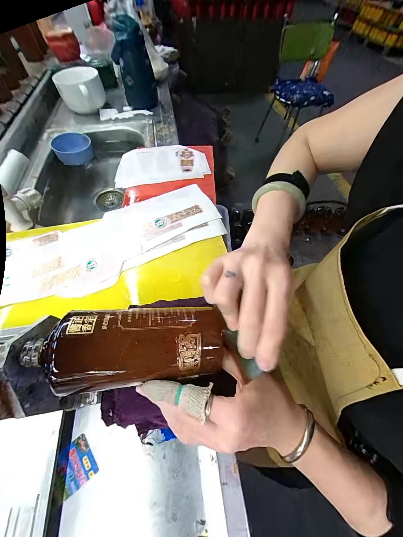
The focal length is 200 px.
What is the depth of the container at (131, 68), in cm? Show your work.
Endpoints: (118, 14), (144, 109)
Actual size ≈ 32.1 cm
Size in the image = √((144 - 118)² + (109 - 14)²) = 98 px
Distance from the camera = focal length · actual size / size in the image = 200 · 32.1 / 98 = 65.5 cm
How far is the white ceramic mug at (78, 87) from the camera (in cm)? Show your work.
Endpoints: (55, 87), (103, 87)
Actual size ≈ 16.3 cm
Size in the image = 103 - 55 = 48 px
Distance from the camera = focal length · actual size / size in the image = 200 · 16.3 / 48 = 67.9 cm
